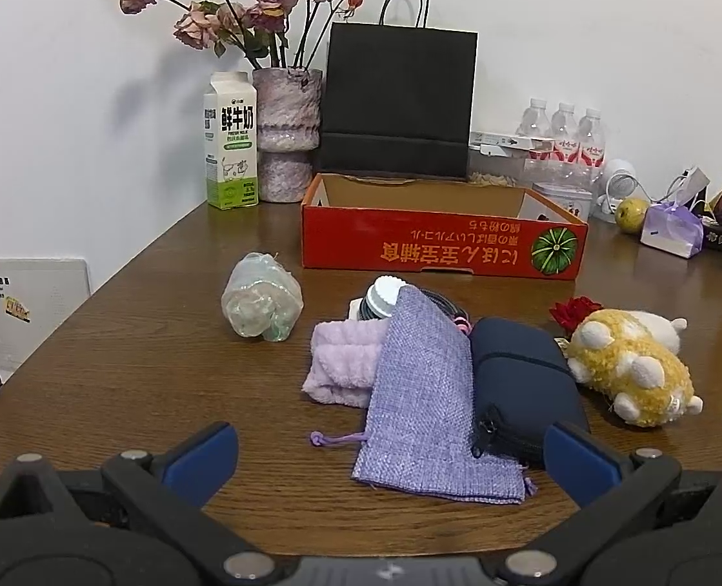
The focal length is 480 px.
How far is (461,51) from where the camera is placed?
73.7 centimetres

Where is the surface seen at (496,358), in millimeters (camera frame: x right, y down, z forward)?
(88, 43, 302)

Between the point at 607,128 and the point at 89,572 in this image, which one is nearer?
the point at 89,572

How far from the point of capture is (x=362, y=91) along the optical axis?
77.8 cm

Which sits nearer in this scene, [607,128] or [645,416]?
[645,416]

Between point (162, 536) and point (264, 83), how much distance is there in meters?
0.809

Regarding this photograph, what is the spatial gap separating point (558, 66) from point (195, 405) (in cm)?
91.7

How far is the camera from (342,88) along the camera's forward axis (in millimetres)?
777

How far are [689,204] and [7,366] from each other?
5.707 ft

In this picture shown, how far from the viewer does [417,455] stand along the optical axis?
0.812ft

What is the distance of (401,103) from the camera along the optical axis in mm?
782

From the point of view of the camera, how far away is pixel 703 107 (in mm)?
849

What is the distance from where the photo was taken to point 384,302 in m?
0.387

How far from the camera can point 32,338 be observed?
1.068 m

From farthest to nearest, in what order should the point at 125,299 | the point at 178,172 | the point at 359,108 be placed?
the point at 178,172 > the point at 359,108 > the point at 125,299

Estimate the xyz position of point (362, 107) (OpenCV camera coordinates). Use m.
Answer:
(-0.001, -0.320, 0.788)

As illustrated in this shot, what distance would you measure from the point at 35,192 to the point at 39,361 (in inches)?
33.40

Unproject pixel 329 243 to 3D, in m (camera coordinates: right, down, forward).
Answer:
(-0.035, -0.054, 0.522)

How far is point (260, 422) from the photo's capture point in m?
0.286

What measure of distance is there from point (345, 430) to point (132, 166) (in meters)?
0.879

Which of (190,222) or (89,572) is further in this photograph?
(190,222)

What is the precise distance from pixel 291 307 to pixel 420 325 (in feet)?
0.366

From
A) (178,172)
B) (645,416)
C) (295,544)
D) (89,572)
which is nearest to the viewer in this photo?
(89,572)
